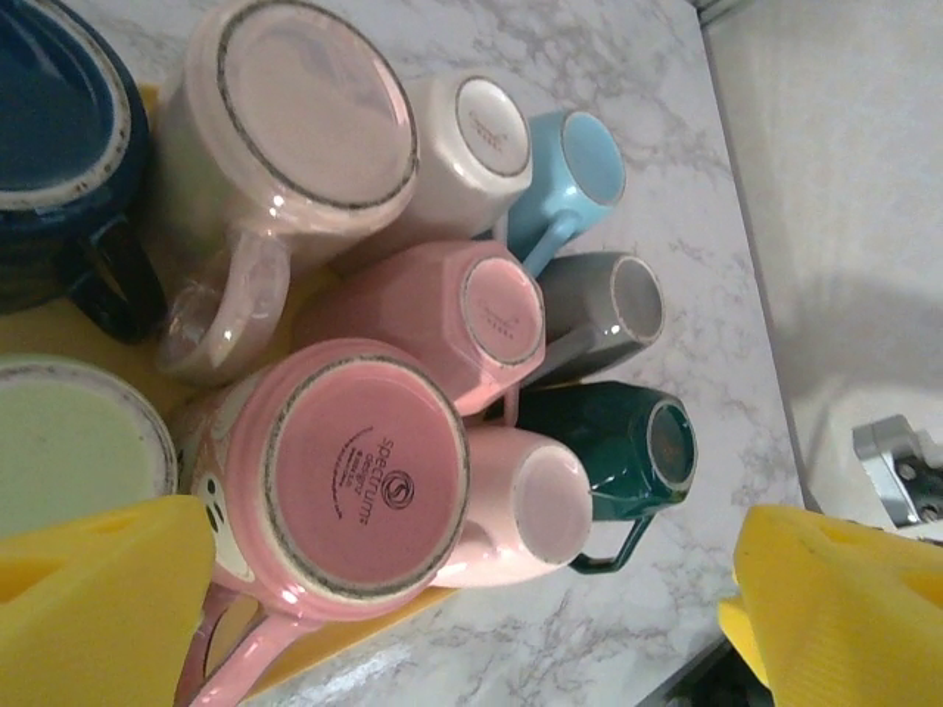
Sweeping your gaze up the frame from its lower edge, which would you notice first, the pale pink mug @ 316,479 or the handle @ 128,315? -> the pale pink mug
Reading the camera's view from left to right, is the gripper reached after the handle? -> yes
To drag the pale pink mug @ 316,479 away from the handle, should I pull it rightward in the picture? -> yes
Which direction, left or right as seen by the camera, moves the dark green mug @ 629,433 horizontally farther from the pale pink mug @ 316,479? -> right
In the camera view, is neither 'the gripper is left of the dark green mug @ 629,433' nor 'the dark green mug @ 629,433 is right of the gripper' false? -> yes
